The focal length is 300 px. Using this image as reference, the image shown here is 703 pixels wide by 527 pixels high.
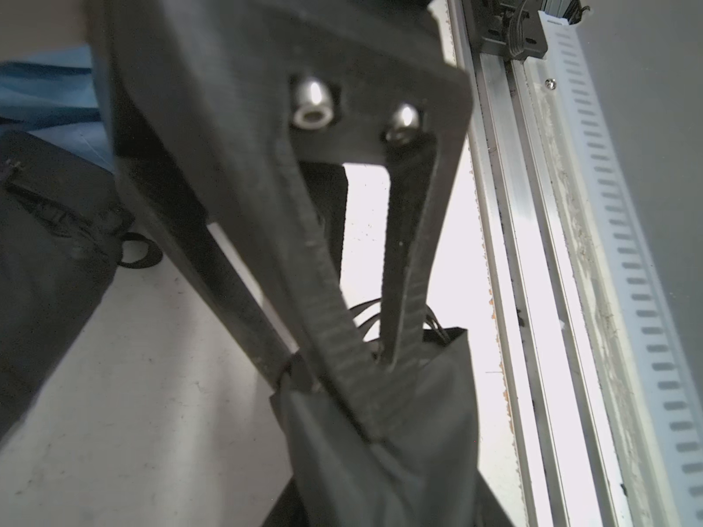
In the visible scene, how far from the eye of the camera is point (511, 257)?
188 millimetres

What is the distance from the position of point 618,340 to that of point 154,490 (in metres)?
0.259

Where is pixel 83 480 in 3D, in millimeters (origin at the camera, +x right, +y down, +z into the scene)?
(-105, 80, 117)

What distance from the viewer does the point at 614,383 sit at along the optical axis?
0.547 ft

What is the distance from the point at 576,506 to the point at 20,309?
26.0 cm

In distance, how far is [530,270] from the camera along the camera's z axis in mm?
184

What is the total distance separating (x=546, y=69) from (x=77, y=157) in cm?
32.4

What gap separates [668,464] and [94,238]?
316 mm

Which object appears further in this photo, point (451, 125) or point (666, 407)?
point (666, 407)

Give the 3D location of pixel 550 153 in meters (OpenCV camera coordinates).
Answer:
(0.150, -0.077, 0.219)

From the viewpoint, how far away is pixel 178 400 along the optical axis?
0.429 feet

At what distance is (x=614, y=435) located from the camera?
0.515 feet

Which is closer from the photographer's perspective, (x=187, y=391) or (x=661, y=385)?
(x=187, y=391)

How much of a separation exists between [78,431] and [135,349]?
0.110 ft

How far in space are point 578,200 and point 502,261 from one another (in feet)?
0.278

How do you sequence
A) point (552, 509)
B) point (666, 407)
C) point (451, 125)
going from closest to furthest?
point (451, 125) < point (552, 509) < point (666, 407)

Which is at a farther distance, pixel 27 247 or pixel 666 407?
pixel 666 407

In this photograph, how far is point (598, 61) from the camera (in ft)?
0.855

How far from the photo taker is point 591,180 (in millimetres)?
215

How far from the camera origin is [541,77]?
24.4 cm

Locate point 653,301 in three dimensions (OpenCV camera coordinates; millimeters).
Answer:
(206, 24, 189)

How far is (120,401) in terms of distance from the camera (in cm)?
12.7

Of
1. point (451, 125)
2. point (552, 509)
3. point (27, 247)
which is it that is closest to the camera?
point (451, 125)
